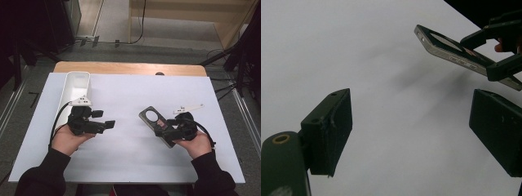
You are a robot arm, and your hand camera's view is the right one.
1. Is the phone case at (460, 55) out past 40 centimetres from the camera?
no
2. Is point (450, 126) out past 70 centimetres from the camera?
no
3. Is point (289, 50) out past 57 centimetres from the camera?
no
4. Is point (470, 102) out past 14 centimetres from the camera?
yes
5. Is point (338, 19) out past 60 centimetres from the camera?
no
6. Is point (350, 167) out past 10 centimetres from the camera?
yes
